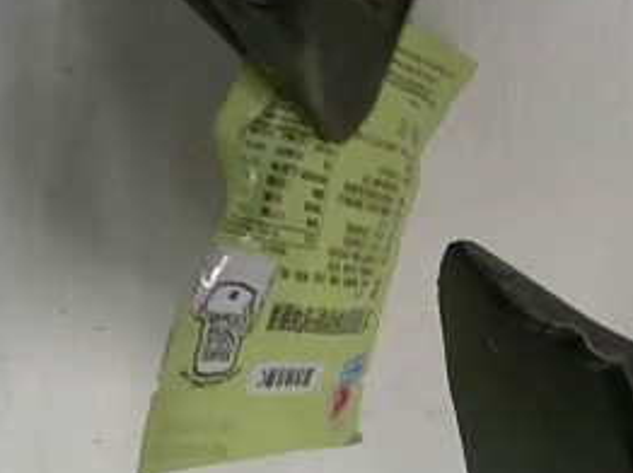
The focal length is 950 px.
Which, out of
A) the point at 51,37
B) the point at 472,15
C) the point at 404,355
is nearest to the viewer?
the point at 51,37

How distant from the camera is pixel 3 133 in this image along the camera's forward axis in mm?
228

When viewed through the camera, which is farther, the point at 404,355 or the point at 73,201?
the point at 404,355

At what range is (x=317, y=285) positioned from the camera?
217 millimetres

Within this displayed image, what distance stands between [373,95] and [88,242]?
8.9 cm

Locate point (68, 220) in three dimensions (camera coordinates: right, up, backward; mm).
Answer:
(-64, 4, -240)

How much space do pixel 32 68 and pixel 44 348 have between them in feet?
0.247

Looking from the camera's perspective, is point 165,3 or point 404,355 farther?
point 404,355

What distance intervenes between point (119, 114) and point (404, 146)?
72 millimetres

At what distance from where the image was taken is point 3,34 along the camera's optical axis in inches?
8.64

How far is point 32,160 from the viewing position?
23.2cm

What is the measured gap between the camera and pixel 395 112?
0.760 feet

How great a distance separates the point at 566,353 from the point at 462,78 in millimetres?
165

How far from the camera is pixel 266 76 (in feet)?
0.624

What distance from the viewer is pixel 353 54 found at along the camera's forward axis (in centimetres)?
17.6

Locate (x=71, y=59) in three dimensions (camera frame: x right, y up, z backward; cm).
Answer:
(-6.0, 4.4, -22.6)

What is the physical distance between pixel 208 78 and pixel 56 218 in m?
0.053

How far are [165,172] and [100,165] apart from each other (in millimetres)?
17

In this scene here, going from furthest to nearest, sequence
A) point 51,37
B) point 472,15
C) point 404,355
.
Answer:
point 404,355 > point 472,15 > point 51,37

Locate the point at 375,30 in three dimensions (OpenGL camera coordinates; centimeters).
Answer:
(1.1, 3.9, -17.8)

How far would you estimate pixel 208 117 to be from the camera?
242 mm

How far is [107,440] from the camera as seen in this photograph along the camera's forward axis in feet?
0.870

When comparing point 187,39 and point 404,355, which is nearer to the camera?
point 187,39
